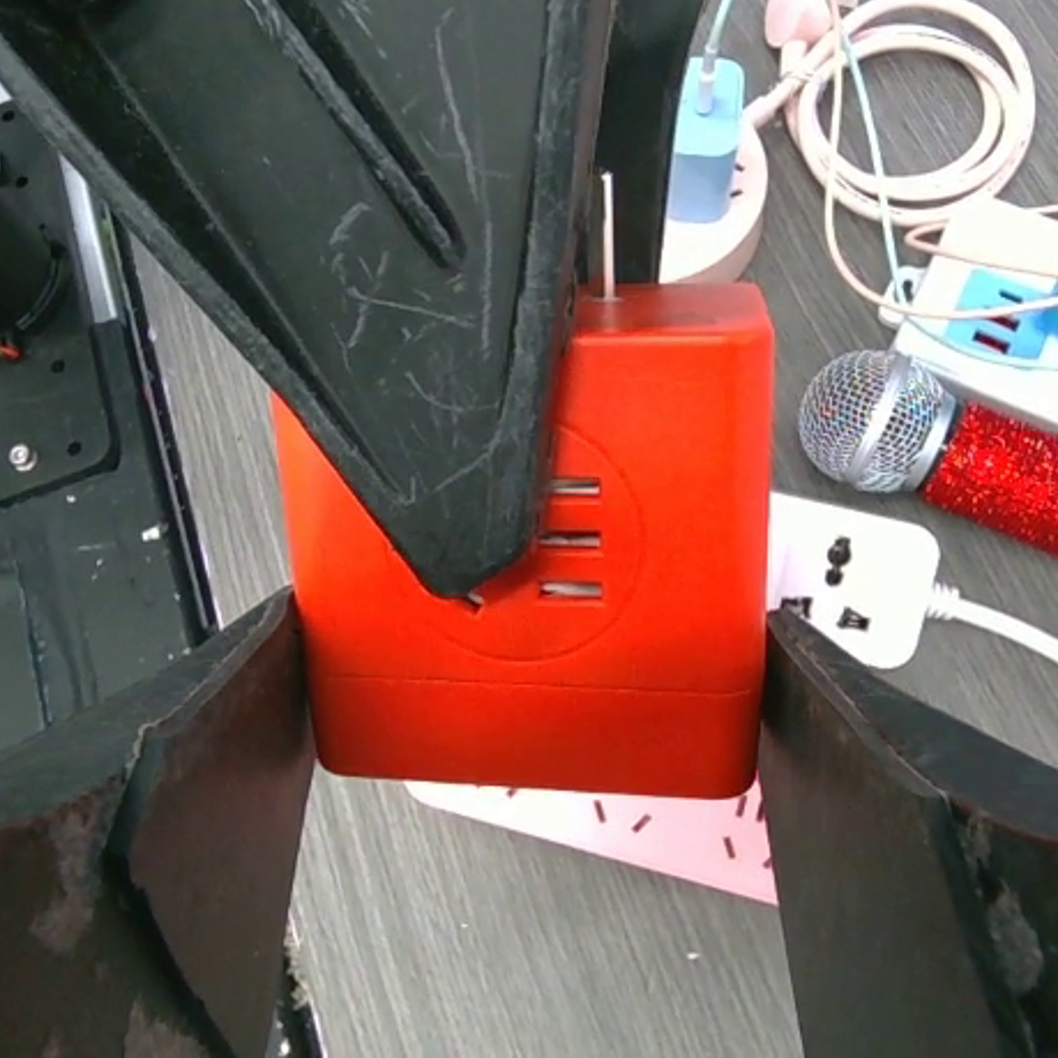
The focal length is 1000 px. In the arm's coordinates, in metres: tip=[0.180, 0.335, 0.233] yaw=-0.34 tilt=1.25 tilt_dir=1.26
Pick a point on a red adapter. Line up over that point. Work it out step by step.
Red adapter: at (565, 678)
Going straight down, the gripper lands at: (540, 620)
Gap right in the image ≈ 0.006 m
Gap up in the image ≈ -0.013 m
Image right, in the arm's axes = (cos(yaw), sin(yaw)) = (cos(-0.34), sin(-0.34)) = (0.943, -0.333)
Image up, in the arm's axes = (-sin(yaw), cos(yaw)) = (0.333, 0.943)
Move = gap right × image right + gap up × image up = 0.006 × (0.943, -0.333) + (-0.013) × (0.333, 0.943) = (0.001, -0.014) m
New position = tip + move = (0.180, 0.335) + (0.001, -0.014) = (0.181, 0.321) m
Distance to move = √(0.001² + (-0.014)²) = 0.014 m
Lined up to begin with (within 0.02 m)? 0.014 < 0.02, so yes
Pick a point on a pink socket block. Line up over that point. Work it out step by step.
Pink socket block: at (625, 826)
Going straight down, the gripper lands at: (540, 620)
Gap right in the image ≈ 0.008 m
Gap up in the image ≈ -0.017 m
Image right, in the arm's axes = (cos(yaw), sin(yaw)) = (cos(-0.34), sin(-0.34)) = (0.943, -0.333)
Image up, in the arm's axes = (-sin(yaw), cos(yaw)) = (0.333, 0.943)
Move = gap right × image right + gap up × image up = 0.008 × (0.943, -0.333) + (-0.017) × (0.333, 0.943) = (0.002, -0.019) m
New position = tip + move = (0.180, 0.335) + (0.002, -0.019) = (0.182, 0.316) m
Distance to move = √(0.002² + (-0.019)²) = 0.019 m
Lined up to begin with (within 0.02 m)? 0.019 < 0.02, so yes
